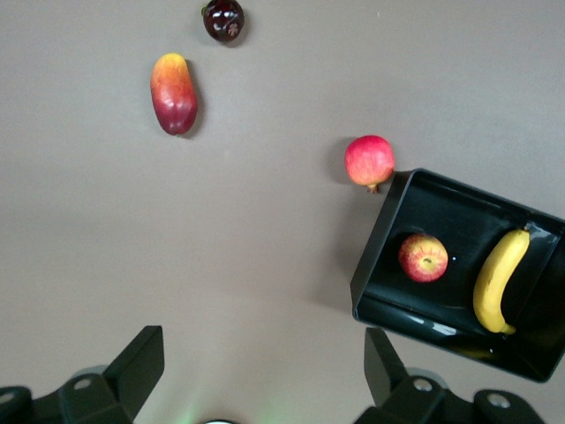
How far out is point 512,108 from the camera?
0.54 meters

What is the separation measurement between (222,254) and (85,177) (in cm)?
27.6

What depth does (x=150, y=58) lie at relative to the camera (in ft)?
1.81

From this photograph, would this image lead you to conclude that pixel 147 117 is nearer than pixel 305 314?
Yes

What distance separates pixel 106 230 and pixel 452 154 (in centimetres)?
61.3

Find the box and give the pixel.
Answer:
(376, 256)

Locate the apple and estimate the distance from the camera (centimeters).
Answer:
(423,258), 52.7 centimeters

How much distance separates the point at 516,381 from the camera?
639mm

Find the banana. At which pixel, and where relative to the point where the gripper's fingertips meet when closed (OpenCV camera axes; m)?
[497, 281], offset (0.355, 0.044, 0.387)

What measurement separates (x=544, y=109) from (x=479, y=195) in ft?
0.55

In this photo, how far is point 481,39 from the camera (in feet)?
1.72

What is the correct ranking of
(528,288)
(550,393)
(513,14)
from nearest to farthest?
(513,14), (528,288), (550,393)

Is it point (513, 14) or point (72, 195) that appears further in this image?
point (72, 195)

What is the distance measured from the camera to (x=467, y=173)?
564 millimetres

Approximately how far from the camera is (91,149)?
1.922 ft

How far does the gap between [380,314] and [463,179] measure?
10.38 inches

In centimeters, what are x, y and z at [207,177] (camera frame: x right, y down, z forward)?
(-13.3, -6.6, 58.6)

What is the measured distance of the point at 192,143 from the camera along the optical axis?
576 millimetres

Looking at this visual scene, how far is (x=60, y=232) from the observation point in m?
0.62

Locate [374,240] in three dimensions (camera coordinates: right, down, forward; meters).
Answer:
(0.141, 0.039, 0.540)
